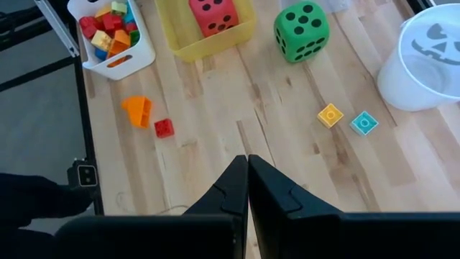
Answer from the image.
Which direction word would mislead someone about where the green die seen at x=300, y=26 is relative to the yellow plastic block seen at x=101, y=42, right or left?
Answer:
left
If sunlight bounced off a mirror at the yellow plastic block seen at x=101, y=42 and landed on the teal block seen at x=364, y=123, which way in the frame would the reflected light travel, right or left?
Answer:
right
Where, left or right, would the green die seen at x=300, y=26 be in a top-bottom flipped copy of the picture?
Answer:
right
